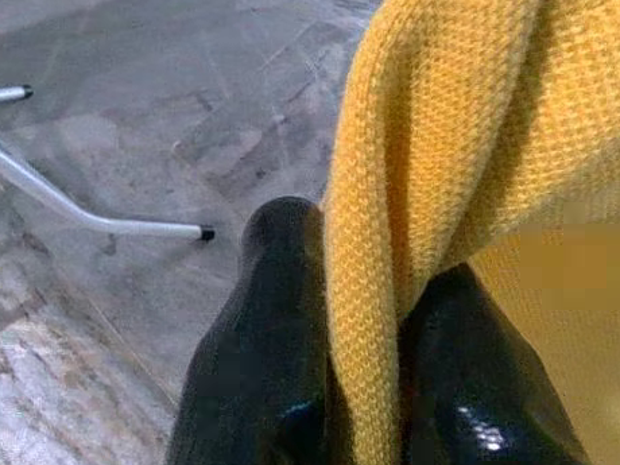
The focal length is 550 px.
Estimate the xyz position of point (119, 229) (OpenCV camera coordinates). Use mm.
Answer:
(-305, -4, 863)

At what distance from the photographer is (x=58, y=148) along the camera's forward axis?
106.2cm

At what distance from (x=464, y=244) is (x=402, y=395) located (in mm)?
20

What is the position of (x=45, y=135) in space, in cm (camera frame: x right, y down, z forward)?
(-53.7, -19.6, 107.9)

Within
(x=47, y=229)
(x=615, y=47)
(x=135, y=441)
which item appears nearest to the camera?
(x=615, y=47)

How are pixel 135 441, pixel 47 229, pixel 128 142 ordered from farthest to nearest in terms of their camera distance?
pixel 128 142 > pixel 47 229 > pixel 135 441

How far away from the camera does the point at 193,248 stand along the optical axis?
971 millimetres

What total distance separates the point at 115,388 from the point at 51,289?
0.675ft

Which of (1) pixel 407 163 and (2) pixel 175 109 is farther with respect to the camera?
(2) pixel 175 109

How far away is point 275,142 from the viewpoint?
3.924 ft

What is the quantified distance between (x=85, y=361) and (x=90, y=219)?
0.698ft

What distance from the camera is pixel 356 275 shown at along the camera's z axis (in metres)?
0.061

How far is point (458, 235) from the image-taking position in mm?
68

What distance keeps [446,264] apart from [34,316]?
0.898m

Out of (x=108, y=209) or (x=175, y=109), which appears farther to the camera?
(x=175, y=109)

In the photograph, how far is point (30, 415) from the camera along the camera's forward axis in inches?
29.57

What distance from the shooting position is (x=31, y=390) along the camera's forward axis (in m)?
0.772

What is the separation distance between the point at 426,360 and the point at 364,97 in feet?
0.099

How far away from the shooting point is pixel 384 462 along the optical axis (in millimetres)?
62

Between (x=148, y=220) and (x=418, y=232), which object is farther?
(x=148, y=220)

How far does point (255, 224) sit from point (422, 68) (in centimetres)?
3.4

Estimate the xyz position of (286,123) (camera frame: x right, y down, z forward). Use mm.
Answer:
(-56, -254, 1248)

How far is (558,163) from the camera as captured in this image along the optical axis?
0.199 feet
